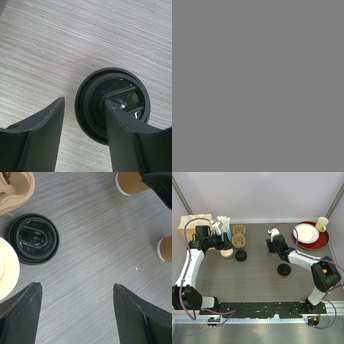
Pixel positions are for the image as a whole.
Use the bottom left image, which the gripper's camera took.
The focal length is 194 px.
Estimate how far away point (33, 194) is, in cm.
36.5
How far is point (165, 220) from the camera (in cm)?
51.0
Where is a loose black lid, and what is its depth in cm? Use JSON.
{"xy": [33, 238], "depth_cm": 32.3}
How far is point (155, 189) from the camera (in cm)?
34.3
